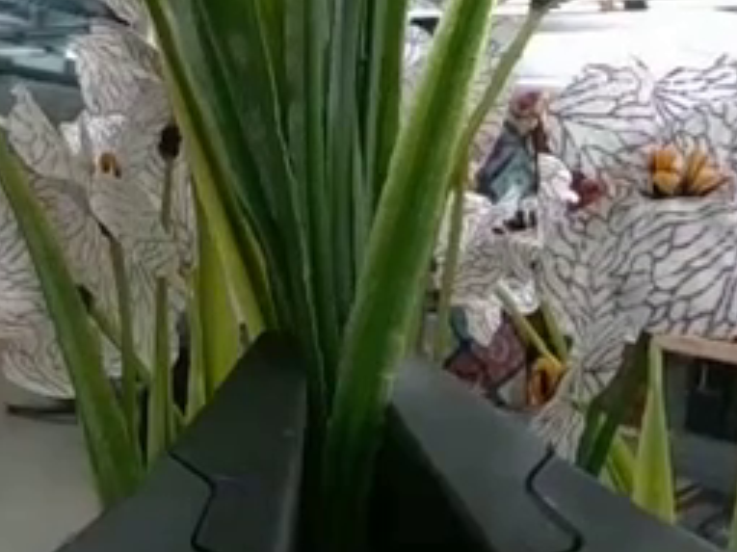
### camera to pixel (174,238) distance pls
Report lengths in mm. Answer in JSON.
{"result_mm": 149}

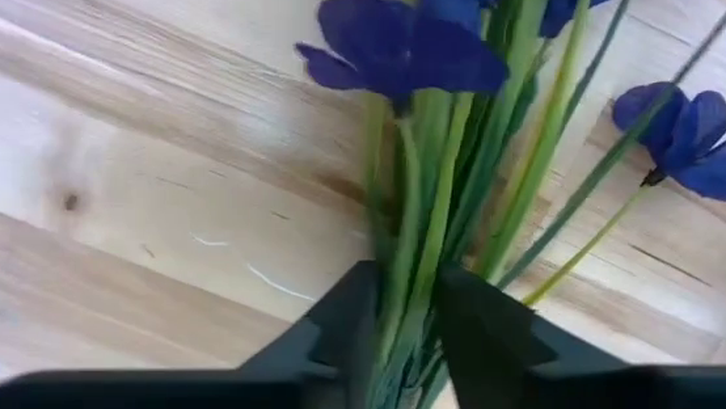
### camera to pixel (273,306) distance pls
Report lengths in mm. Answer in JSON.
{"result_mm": 114}

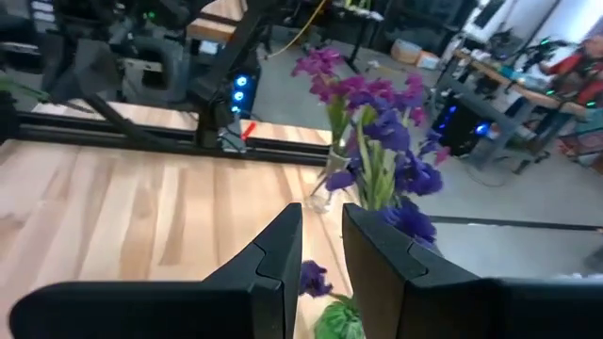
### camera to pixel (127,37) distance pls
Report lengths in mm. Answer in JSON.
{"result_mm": 356}

